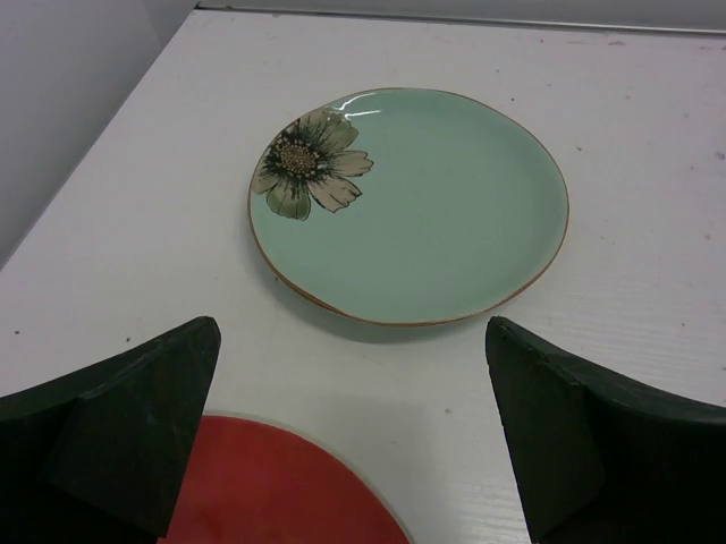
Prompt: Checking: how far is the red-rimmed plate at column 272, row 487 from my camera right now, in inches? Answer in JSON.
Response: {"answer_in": 7.5}

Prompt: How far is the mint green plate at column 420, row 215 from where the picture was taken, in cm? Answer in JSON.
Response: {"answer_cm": 28.6}

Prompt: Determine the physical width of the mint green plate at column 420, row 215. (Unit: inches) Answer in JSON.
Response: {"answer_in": 7.7}

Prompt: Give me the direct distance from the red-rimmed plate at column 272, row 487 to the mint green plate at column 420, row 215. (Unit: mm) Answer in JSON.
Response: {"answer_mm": 179}

